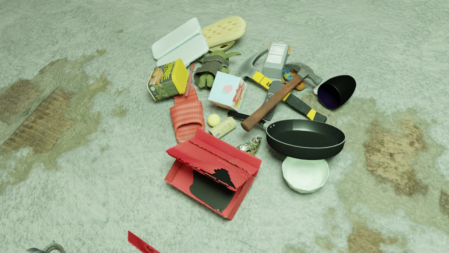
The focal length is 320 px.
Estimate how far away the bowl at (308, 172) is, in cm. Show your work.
Edges: (282, 172), (329, 172)
Physical size ≈ 12.2 cm
Apparent size = 329 − 282 = 47 px
Distance = focal length × physical size ÷ apparent size = 320 × 12.2 ÷ 47 = 83.1 cm
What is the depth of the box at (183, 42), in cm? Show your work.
Edges: (156, 65), (203, 34)
Physical size ≈ 19.9 cm
Apparent size = √((203 − 156)² + (65 − 34)²) = 56 px
Distance = focal length × physical size ÷ apparent size = 320 × 19.9 ÷ 56 = 113.7 cm
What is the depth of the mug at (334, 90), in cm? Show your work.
Edges: (319, 102), (354, 79)
Physical size ≈ 12.6 cm
Apparent size = √((354 − 319)² + (102 − 79)²) = 42 px
Distance = focal length × physical size ÷ apparent size = 320 × 12.6 ÷ 42 = 96.0 cm
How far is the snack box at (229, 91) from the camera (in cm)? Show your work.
Edges: (234, 75), (223, 107)
Physical size ≈ 10.4 cm
Apparent size = √((234 − 223)² + (107 − 75)²) = 34 px
Distance = focal length × physical size ÷ apparent size = 320 × 10.4 ÷ 34 = 97.9 cm
